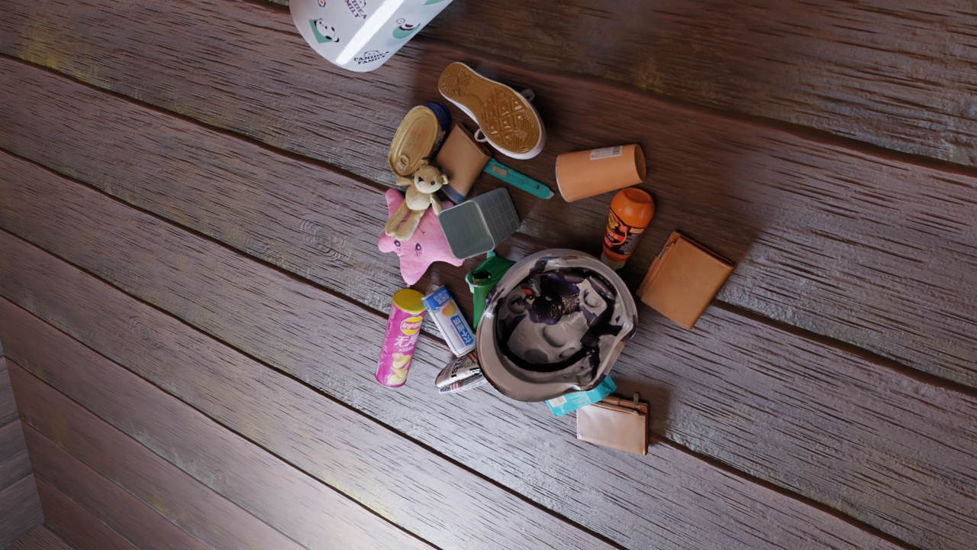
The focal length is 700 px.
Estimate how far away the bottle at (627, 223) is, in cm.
110.2
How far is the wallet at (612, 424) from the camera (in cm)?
125.2
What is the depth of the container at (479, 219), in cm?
119.3
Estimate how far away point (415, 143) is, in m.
1.213
